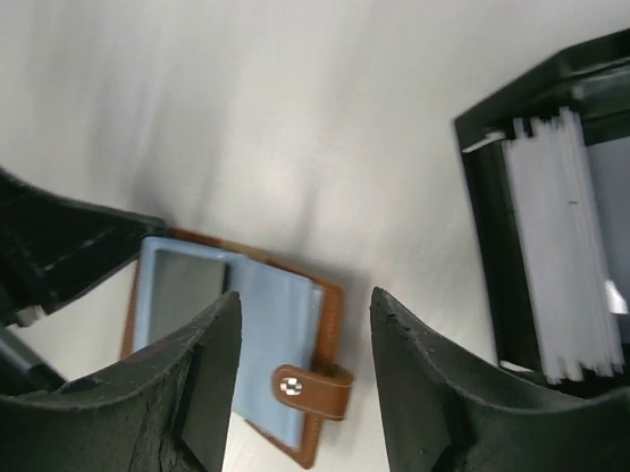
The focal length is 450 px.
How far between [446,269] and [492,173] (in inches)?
2.54

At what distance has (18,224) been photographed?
0.763 feet

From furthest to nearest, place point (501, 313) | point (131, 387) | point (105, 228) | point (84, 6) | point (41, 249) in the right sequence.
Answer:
1. point (84, 6)
2. point (105, 228)
3. point (41, 249)
4. point (501, 313)
5. point (131, 387)

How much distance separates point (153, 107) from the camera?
0.303 meters

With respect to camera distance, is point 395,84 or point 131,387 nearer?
point 131,387

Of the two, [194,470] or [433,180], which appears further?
[433,180]

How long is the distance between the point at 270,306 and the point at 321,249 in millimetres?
43

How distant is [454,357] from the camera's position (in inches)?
3.54

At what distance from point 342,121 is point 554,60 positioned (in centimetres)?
12.5

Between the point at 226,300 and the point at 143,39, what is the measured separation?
248 millimetres

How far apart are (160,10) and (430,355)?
29.8 cm

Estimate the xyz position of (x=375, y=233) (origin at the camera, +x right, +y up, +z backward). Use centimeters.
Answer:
(3.2, 0.1, -23.5)

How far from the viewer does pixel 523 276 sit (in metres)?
0.162

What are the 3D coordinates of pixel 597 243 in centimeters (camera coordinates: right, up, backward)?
(9.2, -0.2, -14.2)

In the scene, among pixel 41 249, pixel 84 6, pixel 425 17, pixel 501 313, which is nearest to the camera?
pixel 501 313

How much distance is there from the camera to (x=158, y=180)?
30.4cm

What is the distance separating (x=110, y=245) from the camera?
0.269m

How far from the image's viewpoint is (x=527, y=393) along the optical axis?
2.74 inches

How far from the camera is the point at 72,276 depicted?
0.832 ft

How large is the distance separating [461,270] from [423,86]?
9.2 centimetres

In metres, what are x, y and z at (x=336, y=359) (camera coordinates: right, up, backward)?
(0.012, -0.069, -0.248)

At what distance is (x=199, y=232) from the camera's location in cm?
29.0
